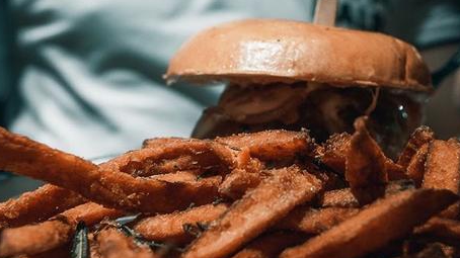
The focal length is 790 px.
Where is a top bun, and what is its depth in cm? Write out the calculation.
Position in the image: (299, 57)
Edges: (177, 51), (427, 67)
Apparent size = sqrt((427 - 177)^2 + (67 - 51)^2) = 251 px
True size: about 10.8 cm
Distance = focal length * true size / apparent size = 790 * 10.8 / 251 = 34.0 cm
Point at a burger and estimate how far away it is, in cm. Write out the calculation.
Position in the image: (305, 79)
Edges: (169, 65), (429, 91)
Apparent size = sqrt((429 - 169)^2 + (91 - 65)^2) = 261 px
True size: about 11.4 cm
Distance = focal length * true size / apparent size = 790 * 11.4 / 261 = 34.5 cm
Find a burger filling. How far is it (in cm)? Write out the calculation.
Position in the image: (313, 110)
Edges: (206, 110), (420, 114)
Apparent size = sqrt((420 - 206)^2 + (114 - 110)^2) = 214 px
True size: about 9.5 cm
Distance = focal length * true size / apparent size = 790 * 9.5 / 214 = 35.1 cm
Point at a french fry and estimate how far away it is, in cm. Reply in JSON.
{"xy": [62, 167], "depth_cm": 26.6}
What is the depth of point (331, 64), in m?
0.33
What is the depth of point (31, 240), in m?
0.24
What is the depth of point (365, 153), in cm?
26.0
